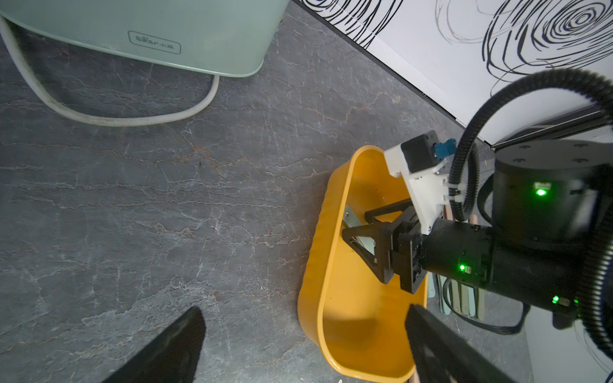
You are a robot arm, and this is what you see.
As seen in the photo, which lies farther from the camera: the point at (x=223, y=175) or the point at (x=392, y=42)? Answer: The point at (x=392, y=42).
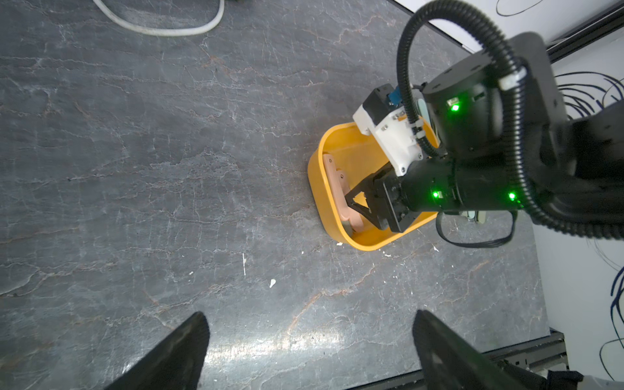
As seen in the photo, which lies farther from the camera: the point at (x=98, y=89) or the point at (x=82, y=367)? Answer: The point at (x=98, y=89).
